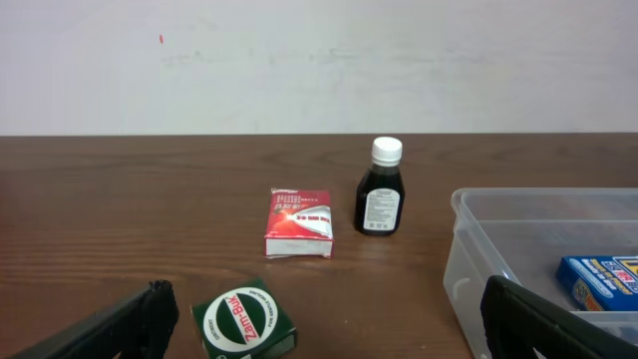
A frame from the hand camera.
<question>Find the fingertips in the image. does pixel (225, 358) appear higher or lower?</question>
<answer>lower</answer>
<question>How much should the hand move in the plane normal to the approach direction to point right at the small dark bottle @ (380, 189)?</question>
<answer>right 62 millimeters and down 87 millimeters</answer>
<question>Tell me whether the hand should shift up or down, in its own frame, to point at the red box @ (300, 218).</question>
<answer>down</answer>
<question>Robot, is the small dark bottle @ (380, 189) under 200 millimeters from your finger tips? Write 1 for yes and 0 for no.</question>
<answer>0</answer>
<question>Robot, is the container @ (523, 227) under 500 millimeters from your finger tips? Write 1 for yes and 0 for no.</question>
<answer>1</answer>
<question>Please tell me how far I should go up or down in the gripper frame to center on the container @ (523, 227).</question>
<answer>down 93 millimeters</answer>
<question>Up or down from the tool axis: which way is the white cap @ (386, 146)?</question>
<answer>down</answer>
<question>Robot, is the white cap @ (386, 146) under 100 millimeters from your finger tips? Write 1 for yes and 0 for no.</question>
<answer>0</answer>
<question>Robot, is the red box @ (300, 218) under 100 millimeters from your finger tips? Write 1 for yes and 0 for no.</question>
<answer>0</answer>
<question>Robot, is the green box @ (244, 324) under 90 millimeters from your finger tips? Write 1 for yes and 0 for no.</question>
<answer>0</answer>
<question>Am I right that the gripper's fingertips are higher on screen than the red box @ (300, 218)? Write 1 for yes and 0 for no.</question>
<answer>0</answer>
